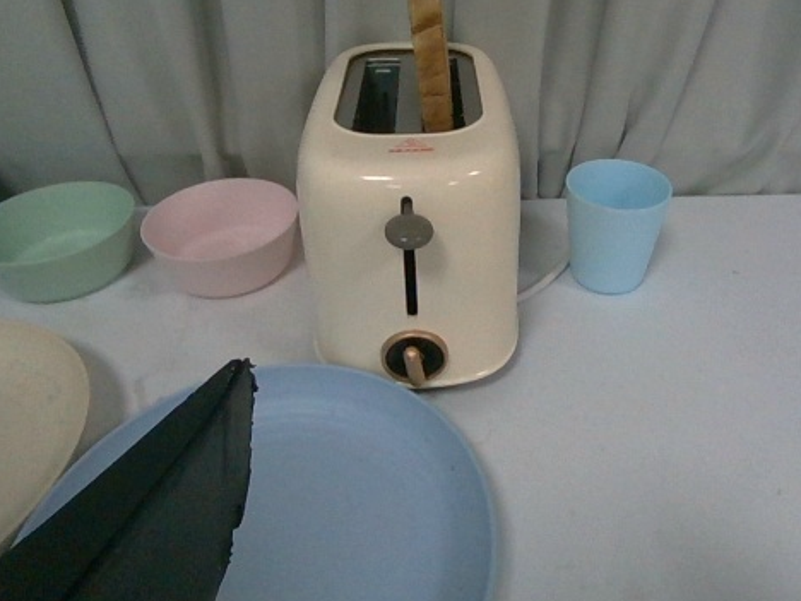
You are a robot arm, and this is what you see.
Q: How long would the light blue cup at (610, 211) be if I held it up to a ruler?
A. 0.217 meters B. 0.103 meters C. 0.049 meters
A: B.
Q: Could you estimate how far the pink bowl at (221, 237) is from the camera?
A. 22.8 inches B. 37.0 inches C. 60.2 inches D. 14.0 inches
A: A.
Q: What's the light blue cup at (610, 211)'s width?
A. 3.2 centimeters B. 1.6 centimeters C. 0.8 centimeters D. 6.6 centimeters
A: D.
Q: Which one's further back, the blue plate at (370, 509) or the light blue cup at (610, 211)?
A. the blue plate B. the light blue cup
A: B.
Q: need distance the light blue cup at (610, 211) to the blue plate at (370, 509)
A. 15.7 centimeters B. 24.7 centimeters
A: B.
